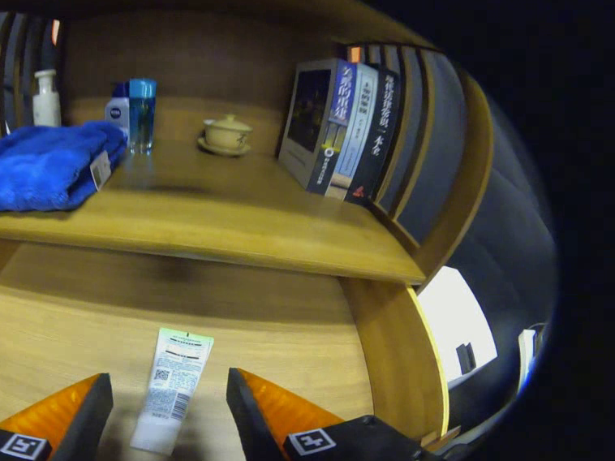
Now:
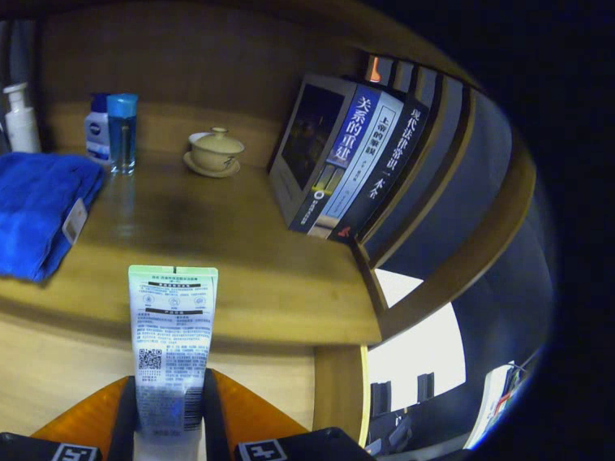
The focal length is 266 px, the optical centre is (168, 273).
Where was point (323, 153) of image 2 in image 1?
[324, 116]
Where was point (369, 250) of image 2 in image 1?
[385, 204]
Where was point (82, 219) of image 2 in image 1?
[107, 172]
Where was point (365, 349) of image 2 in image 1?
[412, 291]
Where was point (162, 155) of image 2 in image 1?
[177, 143]
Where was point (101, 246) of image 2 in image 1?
[126, 192]
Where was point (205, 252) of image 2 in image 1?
[232, 199]
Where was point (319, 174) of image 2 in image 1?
[325, 132]
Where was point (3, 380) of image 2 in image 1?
out of view
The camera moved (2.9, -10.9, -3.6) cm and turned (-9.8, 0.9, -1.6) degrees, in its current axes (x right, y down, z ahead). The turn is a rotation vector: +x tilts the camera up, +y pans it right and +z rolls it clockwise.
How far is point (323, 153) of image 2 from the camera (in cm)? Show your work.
In image 1: (324, 116)
Lens distortion: too large to triangulate
Depth by eye ≈ 23.7 cm
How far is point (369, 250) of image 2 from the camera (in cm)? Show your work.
In image 1: (385, 204)
Lens distortion: too large to triangulate
Depth by eye ≈ 28.1 cm
